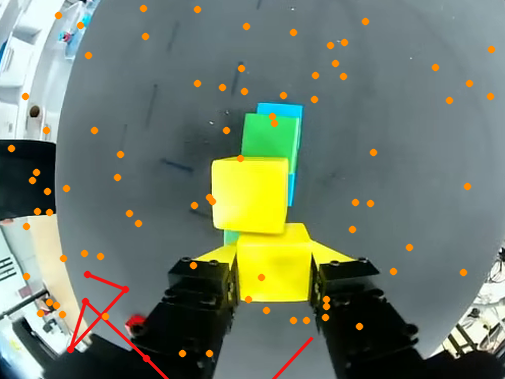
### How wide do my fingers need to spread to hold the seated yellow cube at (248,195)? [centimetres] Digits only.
3.2

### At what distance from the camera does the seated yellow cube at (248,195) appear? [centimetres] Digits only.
8.6

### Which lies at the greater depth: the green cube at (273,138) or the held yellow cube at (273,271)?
green cube

